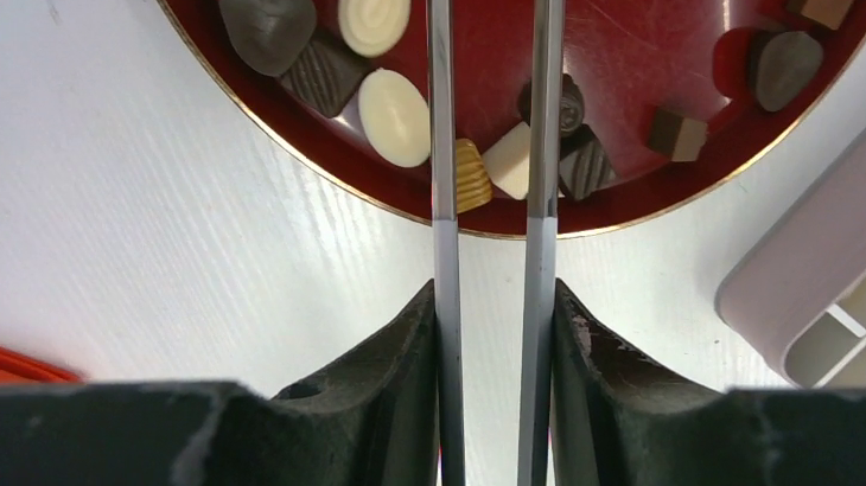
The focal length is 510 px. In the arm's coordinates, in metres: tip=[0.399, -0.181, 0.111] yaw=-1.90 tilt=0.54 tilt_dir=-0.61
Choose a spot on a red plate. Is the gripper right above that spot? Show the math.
Red plate: pixel (656, 8)
Where the gripper would land: (470, 208)
Error right in the image: about 0.086 m
Error up in the image: about 0.078 m
Image right, in the arm's axes = (cos(yaw), sin(yaw)) = (cos(-1.90), sin(-1.90)) = (-0.323, -0.946)
Image up, in the arm's axes = (-sin(yaw), cos(yaw)) = (0.946, -0.323)
Move = error right * image right + error up * image up = 0.086 * (-0.323, -0.946) + 0.078 * (0.946, -0.323) = (0.046, -0.107) m
Goal = tip + move = (0.399, -0.181) + (0.046, -0.107) = (0.445, -0.288) m
Distance to move = sqrt(0.046^2 + (-0.107)^2) = 0.116 m
Lined up (within 0.02 m)? 0.116 >= 0.02, so no
